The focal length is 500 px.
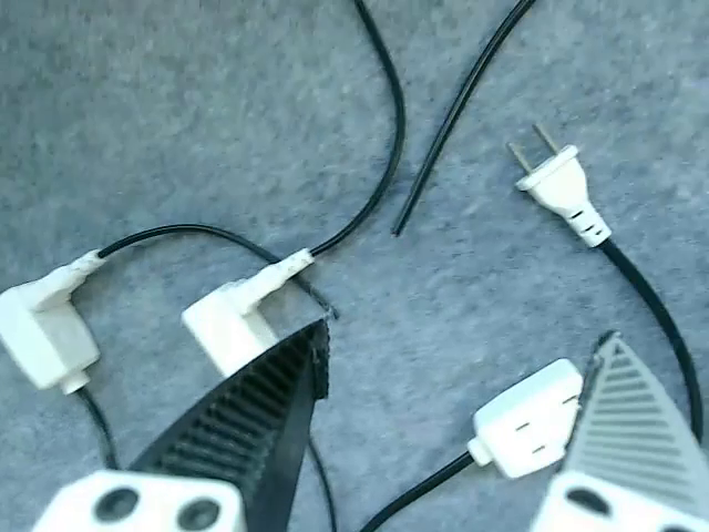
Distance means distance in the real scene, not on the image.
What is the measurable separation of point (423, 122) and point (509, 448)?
5.49 inches

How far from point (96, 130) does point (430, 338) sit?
180 mm

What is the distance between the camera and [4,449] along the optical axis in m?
0.28

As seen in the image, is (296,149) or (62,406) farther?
(62,406)

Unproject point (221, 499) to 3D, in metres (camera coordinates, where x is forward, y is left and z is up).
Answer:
(0.074, 0.020, -0.034)

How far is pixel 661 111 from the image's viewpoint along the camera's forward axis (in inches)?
7.42

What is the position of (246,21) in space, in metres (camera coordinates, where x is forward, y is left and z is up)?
(0.210, 0.045, 0.103)

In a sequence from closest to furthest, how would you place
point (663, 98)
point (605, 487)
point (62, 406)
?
point (605, 487)
point (663, 98)
point (62, 406)

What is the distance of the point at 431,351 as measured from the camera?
22.6cm

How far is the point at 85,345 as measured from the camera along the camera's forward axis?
0.25 meters

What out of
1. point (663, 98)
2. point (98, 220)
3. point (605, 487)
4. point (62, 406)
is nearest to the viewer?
point (605, 487)

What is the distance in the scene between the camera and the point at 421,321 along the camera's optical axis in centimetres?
22.4

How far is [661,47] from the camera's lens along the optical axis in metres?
0.18

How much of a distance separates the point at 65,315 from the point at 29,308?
0.065 feet

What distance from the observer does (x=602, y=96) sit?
191mm

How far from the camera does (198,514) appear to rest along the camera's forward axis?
0.245ft

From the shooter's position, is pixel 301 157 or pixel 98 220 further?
pixel 98 220

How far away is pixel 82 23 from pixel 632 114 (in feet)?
0.77

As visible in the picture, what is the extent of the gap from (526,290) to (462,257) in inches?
1.19

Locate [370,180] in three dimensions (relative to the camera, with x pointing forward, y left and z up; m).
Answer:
(0.215, -0.007, 0.037)

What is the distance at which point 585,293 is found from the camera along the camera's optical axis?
0.21 m

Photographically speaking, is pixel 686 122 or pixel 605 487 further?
pixel 686 122

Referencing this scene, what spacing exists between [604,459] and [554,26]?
16.6 cm
